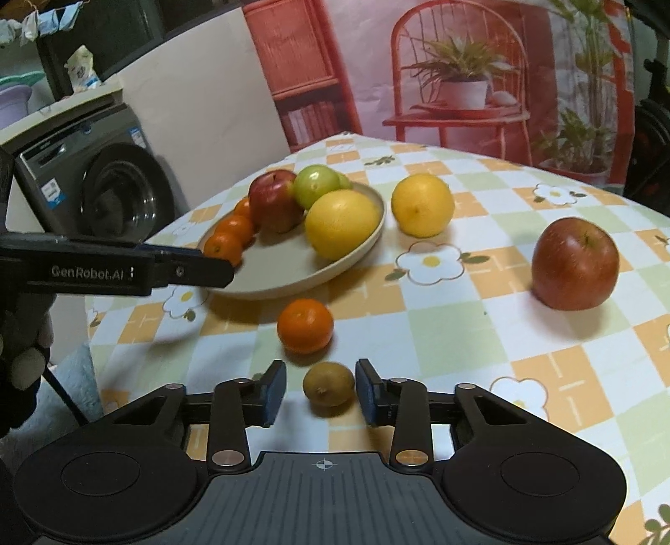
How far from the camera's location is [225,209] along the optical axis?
43.4 centimetres

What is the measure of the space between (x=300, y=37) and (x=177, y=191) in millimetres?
911

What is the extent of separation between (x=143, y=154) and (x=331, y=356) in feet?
3.971

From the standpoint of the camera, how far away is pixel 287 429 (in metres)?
0.169

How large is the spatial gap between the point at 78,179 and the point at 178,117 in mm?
498

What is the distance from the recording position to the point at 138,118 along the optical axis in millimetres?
1010

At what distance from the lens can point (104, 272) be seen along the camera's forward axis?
113 mm

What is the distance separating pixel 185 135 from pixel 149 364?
1.173 metres

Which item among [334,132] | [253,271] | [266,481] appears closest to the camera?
[266,481]

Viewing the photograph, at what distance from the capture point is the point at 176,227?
44.9 centimetres

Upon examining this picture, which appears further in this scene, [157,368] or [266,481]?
[157,368]

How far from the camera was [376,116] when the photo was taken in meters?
0.750

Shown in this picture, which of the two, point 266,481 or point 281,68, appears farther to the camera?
point 281,68

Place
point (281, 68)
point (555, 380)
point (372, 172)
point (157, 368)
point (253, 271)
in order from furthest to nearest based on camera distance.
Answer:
point (281, 68), point (372, 172), point (253, 271), point (157, 368), point (555, 380)

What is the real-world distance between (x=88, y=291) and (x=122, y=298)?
10.47 inches

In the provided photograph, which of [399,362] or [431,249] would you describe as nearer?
[399,362]

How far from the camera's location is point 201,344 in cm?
23.8

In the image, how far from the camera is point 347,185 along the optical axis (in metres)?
0.310

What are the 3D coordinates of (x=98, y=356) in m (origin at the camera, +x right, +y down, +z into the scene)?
(-0.233, 0.067, 0.262)

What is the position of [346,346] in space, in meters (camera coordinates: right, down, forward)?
(0.017, 0.035, 0.204)

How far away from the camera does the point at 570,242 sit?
14.3cm

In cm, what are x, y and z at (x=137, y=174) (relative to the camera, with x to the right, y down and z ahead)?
(-71.9, -46.6, 101.5)

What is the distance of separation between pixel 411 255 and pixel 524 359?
0.130 metres
